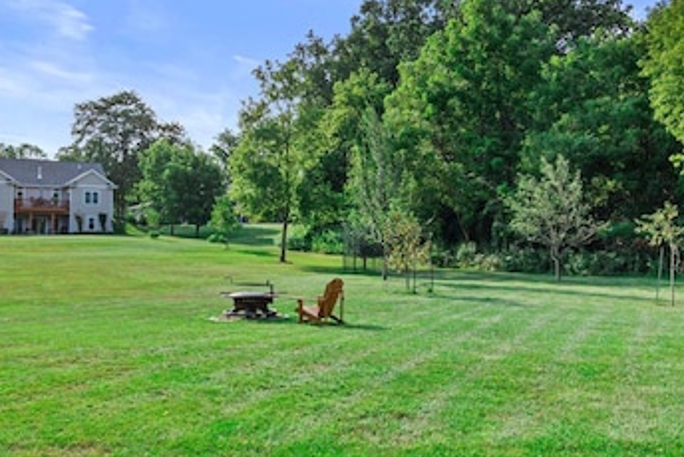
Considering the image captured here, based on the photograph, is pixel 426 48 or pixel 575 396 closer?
pixel 575 396

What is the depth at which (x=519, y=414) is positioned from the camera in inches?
243

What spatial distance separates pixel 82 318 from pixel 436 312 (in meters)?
7.10

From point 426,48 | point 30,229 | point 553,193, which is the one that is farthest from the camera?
point 30,229

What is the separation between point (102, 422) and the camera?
19.0 feet

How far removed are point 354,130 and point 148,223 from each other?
3490cm

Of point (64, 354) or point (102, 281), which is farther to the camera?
point (102, 281)

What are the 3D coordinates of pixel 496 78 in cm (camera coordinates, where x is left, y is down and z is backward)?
(-875, -851, -3713)

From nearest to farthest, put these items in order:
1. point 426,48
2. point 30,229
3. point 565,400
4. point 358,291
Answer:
point 565,400 → point 358,291 → point 426,48 → point 30,229

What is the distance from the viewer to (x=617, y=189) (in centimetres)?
3334

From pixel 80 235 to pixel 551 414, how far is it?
58.1m

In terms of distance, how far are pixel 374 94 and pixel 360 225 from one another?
15.1m

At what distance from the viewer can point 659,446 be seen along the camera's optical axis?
5.29m

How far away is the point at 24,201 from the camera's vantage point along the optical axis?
6319 centimetres

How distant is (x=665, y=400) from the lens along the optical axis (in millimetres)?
6738

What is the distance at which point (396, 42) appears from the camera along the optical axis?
50044mm

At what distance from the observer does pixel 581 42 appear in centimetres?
3564

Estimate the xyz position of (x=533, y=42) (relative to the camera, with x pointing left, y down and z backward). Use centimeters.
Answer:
(-1082, -1048, -3682)

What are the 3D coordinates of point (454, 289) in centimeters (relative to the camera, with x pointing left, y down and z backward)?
(-361, 193, -2116)

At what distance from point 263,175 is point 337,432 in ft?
104

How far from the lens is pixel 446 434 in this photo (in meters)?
5.59

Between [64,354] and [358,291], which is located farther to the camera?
[358,291]

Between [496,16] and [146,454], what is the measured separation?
35936 mm
